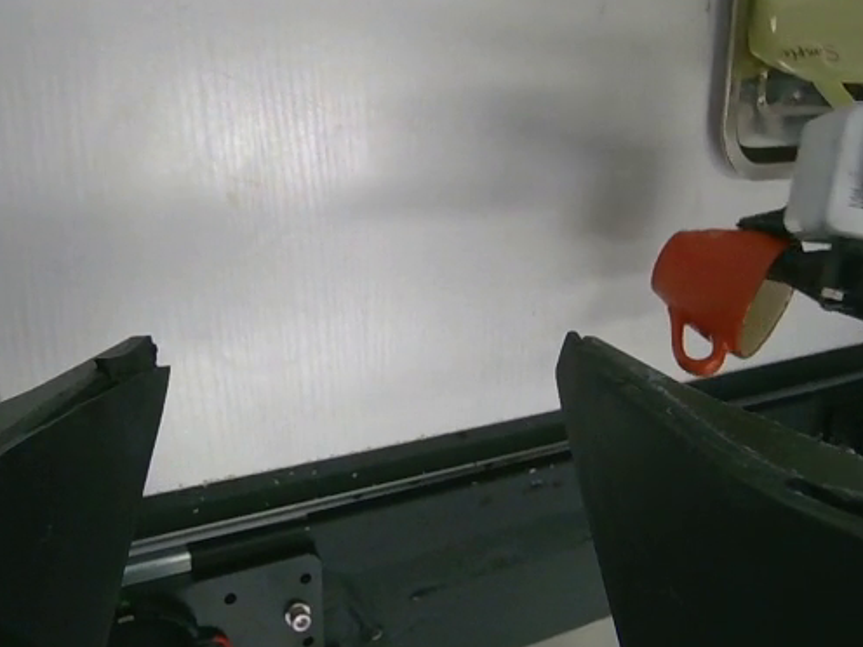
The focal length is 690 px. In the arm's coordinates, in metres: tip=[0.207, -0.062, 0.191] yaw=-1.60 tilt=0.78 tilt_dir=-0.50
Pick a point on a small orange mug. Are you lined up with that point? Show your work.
Small orange mug: pixel (710, 280)
Spot straight below the gripper: (206, 234)
Error right in the picture ≈ 0.223 m
Error up in the picture ≈ -0.025 m
Picture right, in the arm's axes = (cos(yaw), sin(yaw)) = (cos(-1.60), sin(-1.60)) = (-0.029, -1.000)
Picture up, in the arm's axes = (-sin(yaw), cos(yaw)) = (1.000, -0.029)
Move = error right · picture right + error up · picture up = 0.223 · (-0.029, -1.000) + (-0.025) · (1.000, -0.029) = (-0.031, -0.222) m
Target = tip + move = (0.207, -0.062) + (-0.031, -0.222) = (0.176, -0.284) m
Length of the move = √((-0.031)² + (-0.222)²) = 0.224 m
Lined up (within 0.02 m)? 0.224 ≥ 0.02, so no
